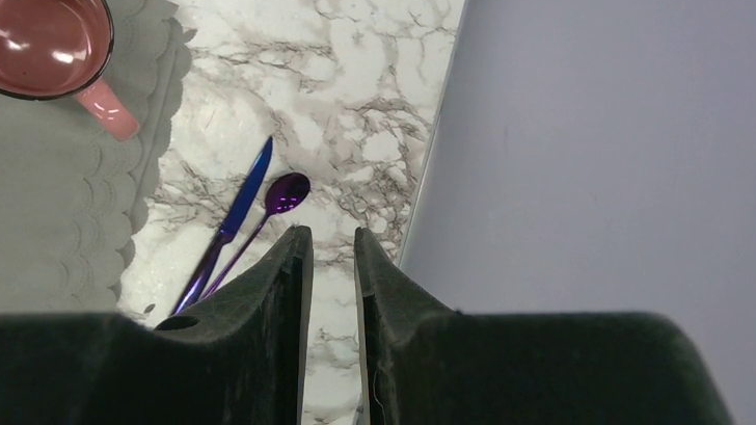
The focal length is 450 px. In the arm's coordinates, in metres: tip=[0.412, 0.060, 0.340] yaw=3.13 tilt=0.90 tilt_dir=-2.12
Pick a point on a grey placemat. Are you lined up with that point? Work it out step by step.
Grey placemat: at (17, 238)
Going straight down, the gripper lands at: (158, 160)
Offset right in the image ≈ -0.113 m
Offset up in the image ≈ -0.055 m
Image right, in the arm's axes = (cos(yaw), sin(yaw)) = (cos(3.13), sin(3.13)) = (-1.000, 0.012)
Image up, in the arm's axes = (-sin(yaw), cos(yaw)) = (-0.012, -1.000)
Move = offset right × image right + offset up × image up = -0.113 × (-1.000, 0.012) + (-0.055) × (-0.012, -1.000) = (0.114, 0.054) m
Target = tip + move = (0.412, 0.060) + (0.114, 0.054) = (0.526, 0.114) m
Length of the move = √(0.114² + 0.054²) = 0.126 m
Lined up (within 0.02 m)? 0.126 ≥ 0.02, so no
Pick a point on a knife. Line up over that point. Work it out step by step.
Knife: at (246, 195)
Going straight down, the gripper lands at: (158, 160)
Offset right in the image ≈ 0.083 m
Offset up in the image ≈ -0.041 m
Image right, in the arm's axes = (cos(yaw), sin(yaw)) = (cos(3.13), sin(3.13)) = (-1.000, 0.012)
Image up, in the arm's axes = (-sin(yaw), cos(yaw)) = (-0.012, -1.000)
Move = offset right × image right + offset up × image up = 0.083 × (-1.000, 0.012) + (-0.041) × (-0.012, -1.000) = (-0.083, 0.042) m
Target = tip + move = (0.412, 0.060) + (-0.083, 0.042) = (0.329, 0.102) m
Length of the move = √((-0.083)² + 0.042²) = 0.093 m
Lined up before moving (within 0.02 m)? 0.093 ≥ 0.02, so no
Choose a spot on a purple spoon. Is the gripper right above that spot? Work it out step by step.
Purple spoon: at (289, 190)
Going straight down, the gripper lands at: (158, 160)
Offset right in the image ≈ 0.122 m
Offset up in the image ≈ -0.037 m
Image right, in the arm's axes = (cos(yaw), sin(yaw)) = (cos(3.13), sin(3.13)) = (-1.000, 0.012)
Image up, in the arm's axes = (-sin(yaw), cos(yaw)) = (-0.012, -1.000)
Move = offset right × image right + offset up × image up = 0.122 × (-1.000, 0.012) + (-0.037) × (-0.012, -1.000) = (-0.122, 0.038) m
Target = tip + move = (0.412, 0.060) + (-0.122, 0.038) = (0.290, 0.098) m
Length of the move = √((-0.122)² + 0.038²) = 0.128 m
Lined up (within 0.02 m)? 0.128 ≥ 0.02, so no
